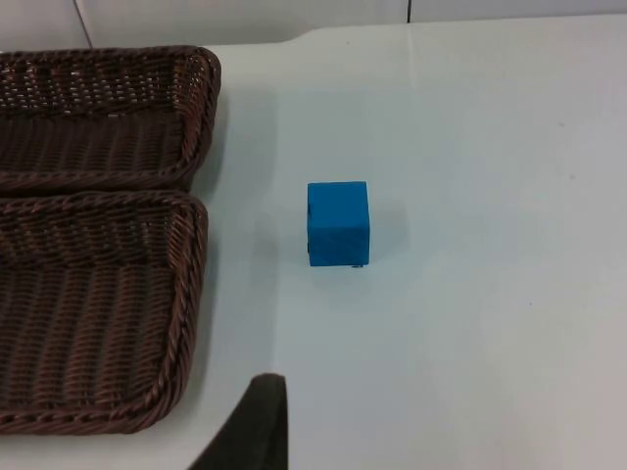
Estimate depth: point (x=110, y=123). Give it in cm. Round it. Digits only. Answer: 60
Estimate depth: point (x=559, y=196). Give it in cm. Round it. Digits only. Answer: 52
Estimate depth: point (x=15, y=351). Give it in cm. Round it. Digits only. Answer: 44
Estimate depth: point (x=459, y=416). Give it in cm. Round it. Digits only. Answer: 40
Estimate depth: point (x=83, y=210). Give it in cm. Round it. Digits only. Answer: 47
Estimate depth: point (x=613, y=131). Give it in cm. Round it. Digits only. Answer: 57
